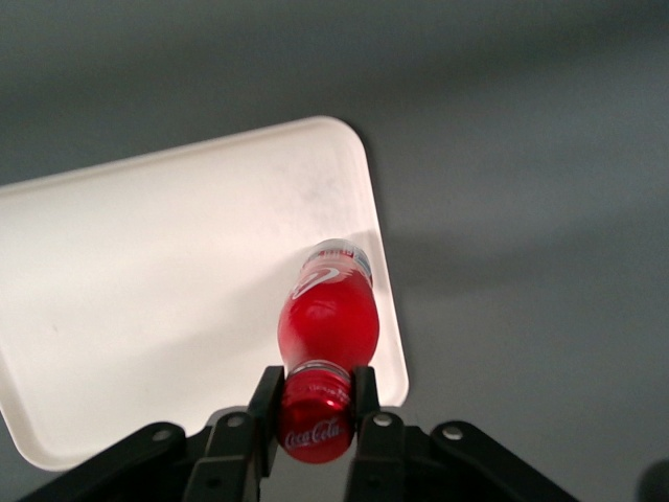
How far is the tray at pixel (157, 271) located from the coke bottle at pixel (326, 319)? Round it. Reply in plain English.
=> About 0.23 metres apart.
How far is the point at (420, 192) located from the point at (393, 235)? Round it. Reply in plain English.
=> About 0.04 metres apart.
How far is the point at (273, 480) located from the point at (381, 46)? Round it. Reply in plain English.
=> About 0.40 metres apart.
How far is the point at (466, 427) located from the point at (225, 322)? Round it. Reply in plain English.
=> About 0.29 metres apart.
